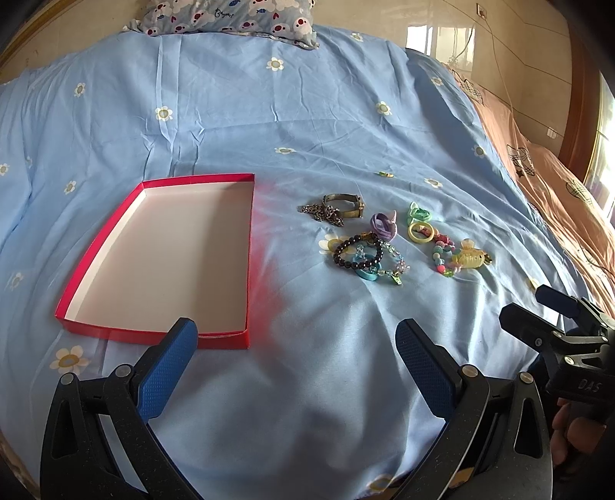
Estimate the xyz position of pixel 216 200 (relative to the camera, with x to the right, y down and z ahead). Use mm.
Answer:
(-124, -81, 349)

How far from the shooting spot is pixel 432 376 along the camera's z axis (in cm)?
6.8

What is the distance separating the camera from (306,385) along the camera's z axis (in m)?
0.147

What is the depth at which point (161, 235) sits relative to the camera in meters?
0.285

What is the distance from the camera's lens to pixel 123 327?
0.595 ft

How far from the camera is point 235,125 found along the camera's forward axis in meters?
0.517

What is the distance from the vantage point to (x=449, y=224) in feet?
1.079

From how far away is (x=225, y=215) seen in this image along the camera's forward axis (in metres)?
0.322

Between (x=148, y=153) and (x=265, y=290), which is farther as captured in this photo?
(x=148, y=153)

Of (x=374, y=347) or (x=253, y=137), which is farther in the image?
(x=253, y=137)

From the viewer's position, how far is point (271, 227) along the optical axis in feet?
1.005

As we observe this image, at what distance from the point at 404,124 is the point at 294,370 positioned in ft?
2.261

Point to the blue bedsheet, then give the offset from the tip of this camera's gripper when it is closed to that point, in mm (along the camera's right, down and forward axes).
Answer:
[268, 115], offset (-70, -386, 399)

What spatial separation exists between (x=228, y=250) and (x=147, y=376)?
216 mm

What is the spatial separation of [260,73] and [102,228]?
54.3 centimetres

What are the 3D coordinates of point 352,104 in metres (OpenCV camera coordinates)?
(0.156, -0.412, 0.552)

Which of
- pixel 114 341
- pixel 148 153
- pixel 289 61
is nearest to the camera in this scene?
pixel 114 341

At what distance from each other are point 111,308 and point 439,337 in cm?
32.6
